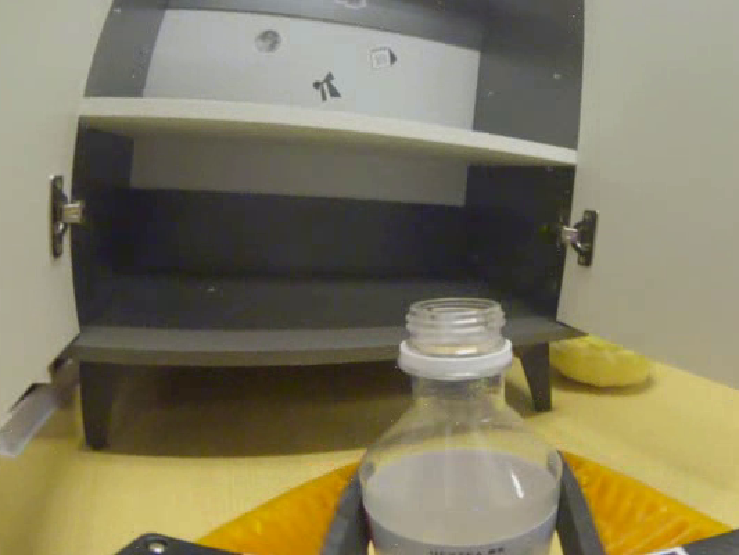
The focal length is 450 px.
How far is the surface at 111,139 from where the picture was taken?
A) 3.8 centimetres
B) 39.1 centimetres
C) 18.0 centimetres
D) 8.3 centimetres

B

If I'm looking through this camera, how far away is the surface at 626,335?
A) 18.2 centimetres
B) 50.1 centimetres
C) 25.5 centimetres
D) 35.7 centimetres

D

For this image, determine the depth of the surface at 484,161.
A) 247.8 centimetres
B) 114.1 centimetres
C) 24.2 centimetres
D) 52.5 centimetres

D

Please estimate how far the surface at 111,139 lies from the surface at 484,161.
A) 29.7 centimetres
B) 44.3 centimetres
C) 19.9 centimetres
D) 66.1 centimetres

B

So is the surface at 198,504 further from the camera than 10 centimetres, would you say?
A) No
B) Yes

B

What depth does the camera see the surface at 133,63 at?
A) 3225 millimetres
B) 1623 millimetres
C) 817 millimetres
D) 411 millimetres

D

